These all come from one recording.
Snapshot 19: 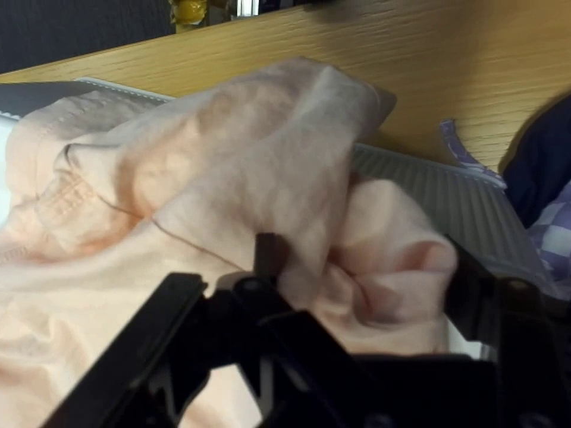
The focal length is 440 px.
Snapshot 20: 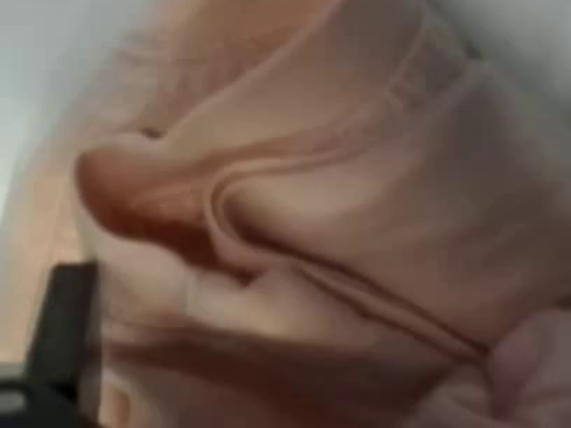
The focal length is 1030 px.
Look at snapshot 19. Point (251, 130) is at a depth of 17.6 cm.
